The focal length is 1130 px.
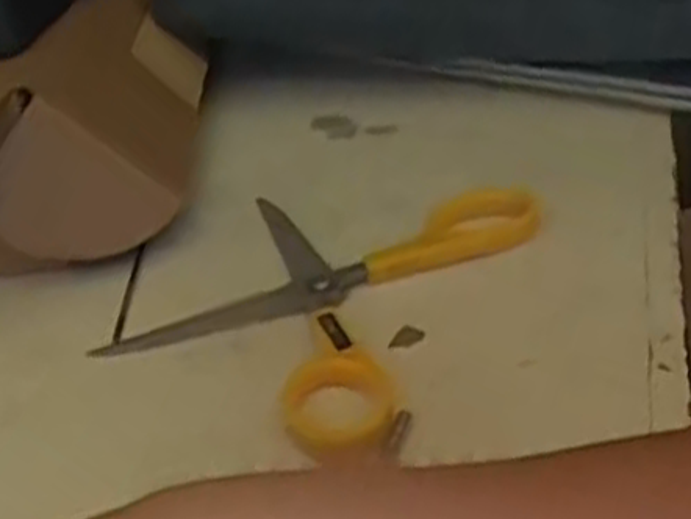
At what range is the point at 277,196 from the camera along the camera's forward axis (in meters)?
0.530

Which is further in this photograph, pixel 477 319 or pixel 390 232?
pixel 390 232

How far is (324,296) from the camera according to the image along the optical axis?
448 mm

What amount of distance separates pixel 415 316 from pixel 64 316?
0.142 m

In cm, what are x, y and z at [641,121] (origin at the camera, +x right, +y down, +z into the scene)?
(14.3, -6.7, 53.7)

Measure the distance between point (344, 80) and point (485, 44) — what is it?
0.301 feet

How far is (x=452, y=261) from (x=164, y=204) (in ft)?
0.414

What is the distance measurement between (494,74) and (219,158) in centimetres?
14.1

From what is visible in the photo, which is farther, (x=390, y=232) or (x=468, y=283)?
(x=390, y=232)

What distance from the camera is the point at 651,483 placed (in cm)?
26.4

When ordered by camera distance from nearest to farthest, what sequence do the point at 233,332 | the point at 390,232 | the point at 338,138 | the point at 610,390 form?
the point at 610,390
the point at 233,332
the point at 390,232
the point at 338,138

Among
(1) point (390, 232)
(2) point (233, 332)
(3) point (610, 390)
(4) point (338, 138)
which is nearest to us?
(3) point (610, 390)

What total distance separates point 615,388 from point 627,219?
0.090m

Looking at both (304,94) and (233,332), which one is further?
(304,94)

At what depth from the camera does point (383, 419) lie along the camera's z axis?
0.390 metres

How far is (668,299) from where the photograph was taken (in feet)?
1.413

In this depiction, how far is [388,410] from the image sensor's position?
39.5 centimetres

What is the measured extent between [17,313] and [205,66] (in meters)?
0.188

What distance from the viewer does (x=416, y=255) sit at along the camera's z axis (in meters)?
0.463

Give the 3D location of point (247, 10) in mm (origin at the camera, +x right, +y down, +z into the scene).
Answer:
(-52, -134, 613)

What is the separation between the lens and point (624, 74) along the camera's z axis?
1.735ft

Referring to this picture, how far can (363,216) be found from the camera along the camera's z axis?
0.524m

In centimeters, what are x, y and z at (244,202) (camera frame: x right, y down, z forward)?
(-4.7, -2.7, 52.9)
